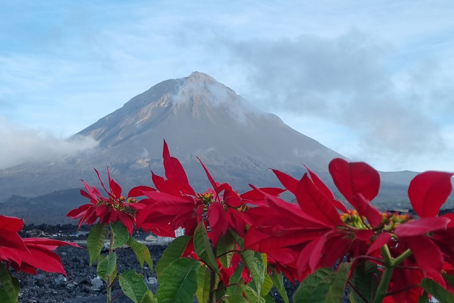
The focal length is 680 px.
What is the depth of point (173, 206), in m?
0.984
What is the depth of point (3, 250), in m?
0.930
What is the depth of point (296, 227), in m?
0.755
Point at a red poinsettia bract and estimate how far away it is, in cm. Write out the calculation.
Position in the image: (192, 203)
Opposite edges: (129, 193), (282, 190)
Size in pixels = √((282 - 129)² + (193 - 190)²) = 153 px
Actual size ≈ 23.0 cm
Distance = focal length × actual size / size in pixels = 680 × 23.0 / 153 = 102.2 cm
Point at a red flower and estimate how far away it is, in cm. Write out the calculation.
Position in the image: (316, 219)
Opposite edges: (247, 247), (378, 187)
Size in pixels = √((378 - 247)² + (247 - 187)²) = 144 px
Actual size ≈ 16.0 cm
Distance = focal length × actual size / size in pixels = 680 × 16.0 / 144 = 75.6 cm
